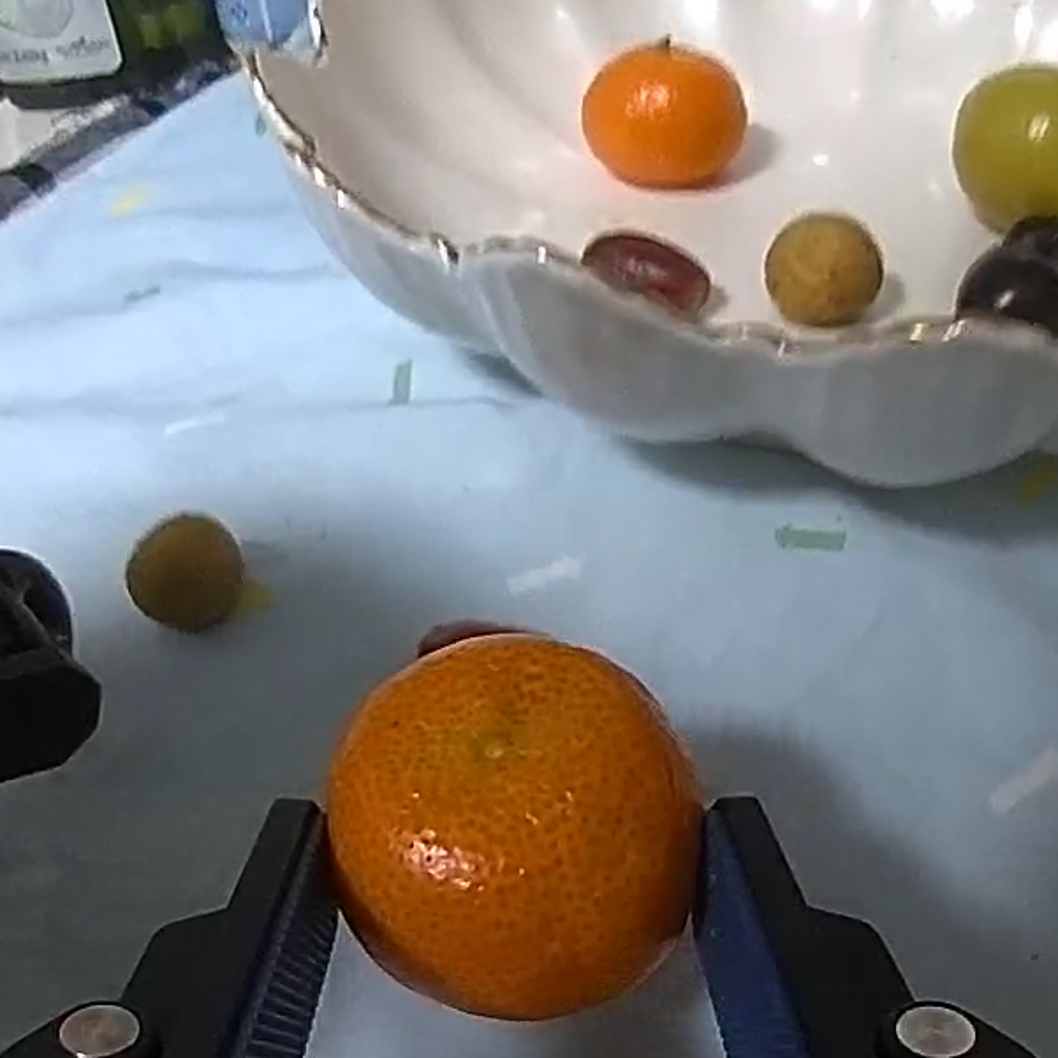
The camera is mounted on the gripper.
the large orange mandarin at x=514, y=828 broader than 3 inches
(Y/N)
N.

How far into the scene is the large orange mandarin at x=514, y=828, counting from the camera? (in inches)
Roughly 4.1 inches from the viewpoint.

